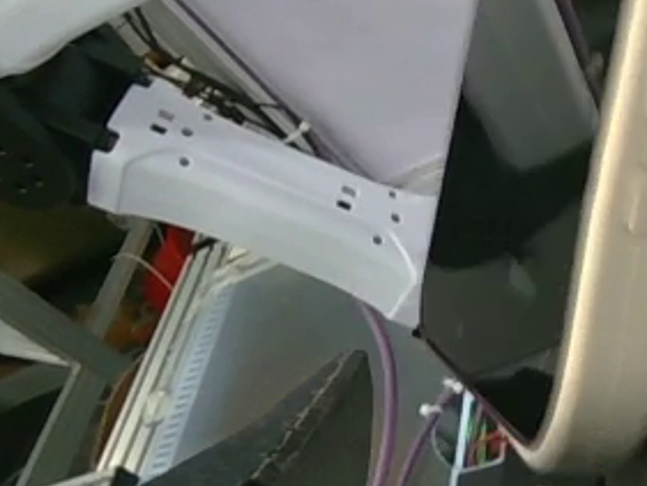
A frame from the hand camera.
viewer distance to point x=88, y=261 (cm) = 313
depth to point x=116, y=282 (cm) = 284
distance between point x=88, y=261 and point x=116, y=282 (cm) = 33
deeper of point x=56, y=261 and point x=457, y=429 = point x=56, y=261
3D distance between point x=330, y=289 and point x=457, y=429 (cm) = 27
